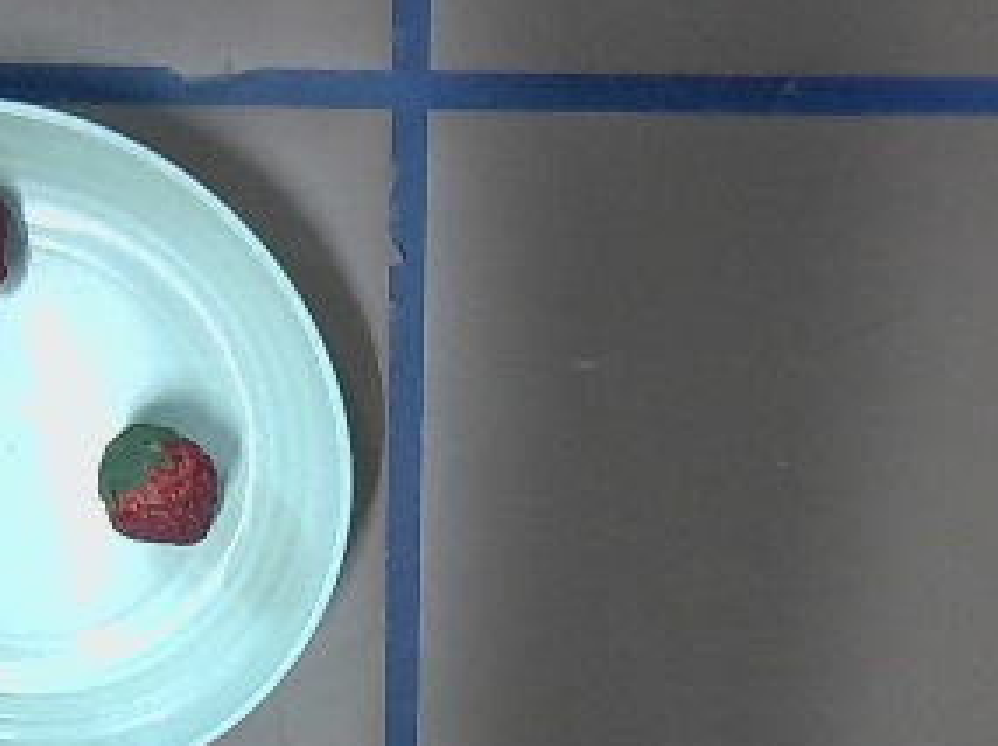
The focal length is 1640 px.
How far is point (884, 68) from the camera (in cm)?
42.6
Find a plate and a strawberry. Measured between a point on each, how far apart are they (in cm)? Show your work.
Plate: at (5, 649), depth ~ 47.8 cm
Strawberry: at (159, 478), depth ~ 43.2 cm
Gap across the image ~ 7.2 cm
Depth gap = 47.8 - 43.2 = 4.6 cm
Total distance = sqrt(gap across the image**2 + depth gap**2) = sqrt(7.2**2 + 4.6**2) = 8.5 cm
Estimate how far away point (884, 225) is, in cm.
43.9
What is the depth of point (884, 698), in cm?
48.7
